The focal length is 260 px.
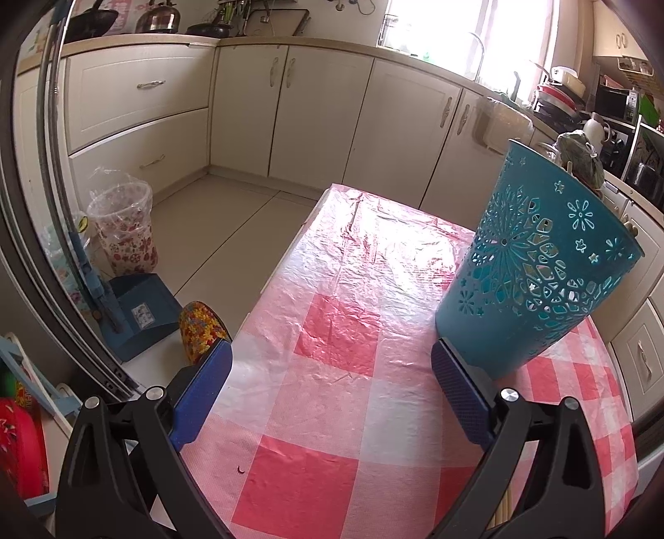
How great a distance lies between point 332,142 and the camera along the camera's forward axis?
102.1 centimetres

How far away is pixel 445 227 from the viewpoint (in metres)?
0.346

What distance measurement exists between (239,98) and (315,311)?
3.978ft

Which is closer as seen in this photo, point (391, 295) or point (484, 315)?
point (484, 315)

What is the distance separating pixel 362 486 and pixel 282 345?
0.333 ft

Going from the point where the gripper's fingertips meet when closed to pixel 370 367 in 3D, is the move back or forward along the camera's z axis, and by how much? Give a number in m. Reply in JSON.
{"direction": "forward", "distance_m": 0.031}

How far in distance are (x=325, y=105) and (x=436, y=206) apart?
0.666 m

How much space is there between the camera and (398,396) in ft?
0.488

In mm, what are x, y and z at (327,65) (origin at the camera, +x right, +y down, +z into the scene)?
(-10, -837, 803)

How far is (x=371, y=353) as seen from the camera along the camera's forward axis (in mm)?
171

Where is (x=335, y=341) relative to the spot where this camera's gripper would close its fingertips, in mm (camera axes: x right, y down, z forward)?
(4, 15, 41)

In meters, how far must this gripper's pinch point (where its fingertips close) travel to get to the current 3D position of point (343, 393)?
0.044

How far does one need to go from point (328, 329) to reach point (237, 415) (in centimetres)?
8.7

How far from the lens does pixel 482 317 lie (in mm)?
151

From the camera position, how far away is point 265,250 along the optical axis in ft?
2.993

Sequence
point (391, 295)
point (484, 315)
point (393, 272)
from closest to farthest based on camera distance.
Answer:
point (484, 315) < point (391, 295) < point (393, 272)

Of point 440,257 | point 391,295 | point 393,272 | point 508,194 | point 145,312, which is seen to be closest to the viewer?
point 508,194

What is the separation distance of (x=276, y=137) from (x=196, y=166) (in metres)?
0.457

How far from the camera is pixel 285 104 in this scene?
94.9 centimetres

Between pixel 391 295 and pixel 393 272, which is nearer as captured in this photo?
pixel 391 295

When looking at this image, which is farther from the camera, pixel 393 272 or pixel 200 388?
pixel 393 272

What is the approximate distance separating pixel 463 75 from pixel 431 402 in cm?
171.8

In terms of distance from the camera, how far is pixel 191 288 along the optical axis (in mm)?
707

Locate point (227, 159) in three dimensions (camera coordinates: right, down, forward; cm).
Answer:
(-53.9, -57.7, 118.2)

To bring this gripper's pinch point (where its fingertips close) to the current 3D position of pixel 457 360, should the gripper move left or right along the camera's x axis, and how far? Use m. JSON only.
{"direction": "right", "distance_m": 0.052}

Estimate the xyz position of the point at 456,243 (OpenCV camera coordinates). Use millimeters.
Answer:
(175, -36, 322)

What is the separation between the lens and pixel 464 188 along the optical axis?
98.1 centimetres
